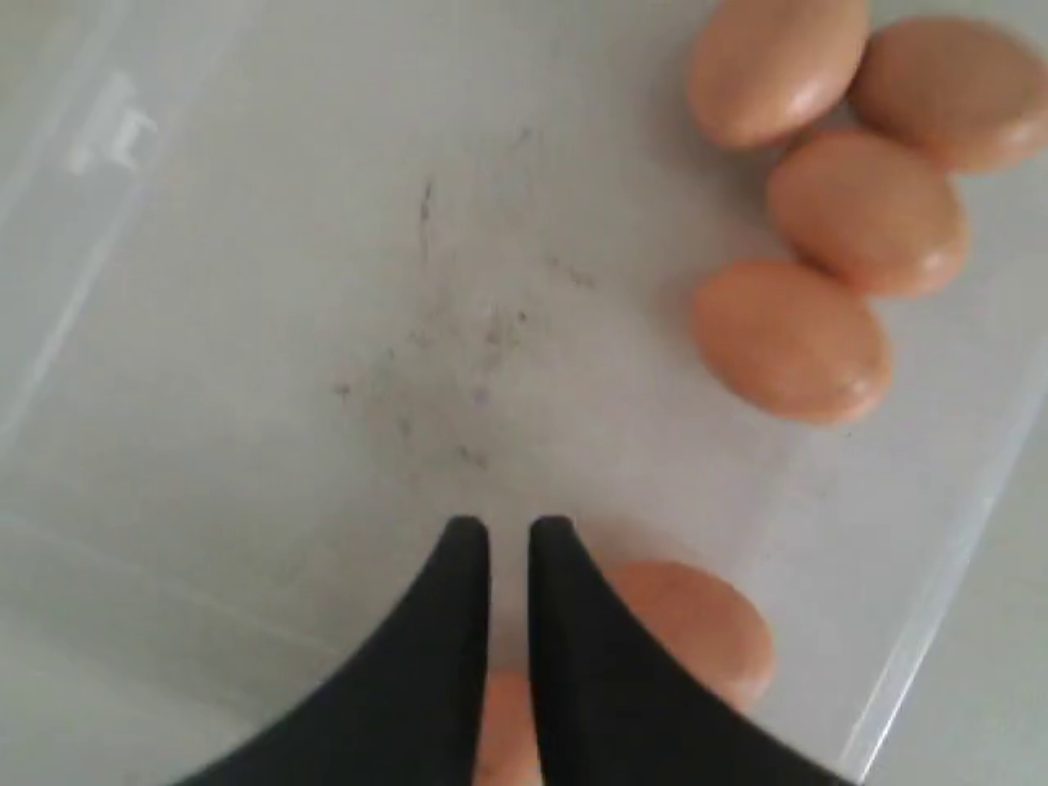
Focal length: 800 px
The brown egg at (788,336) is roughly 4.0 cm across.
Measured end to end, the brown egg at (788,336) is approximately 5.6 cm.
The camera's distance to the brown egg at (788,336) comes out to 21.3 cm.
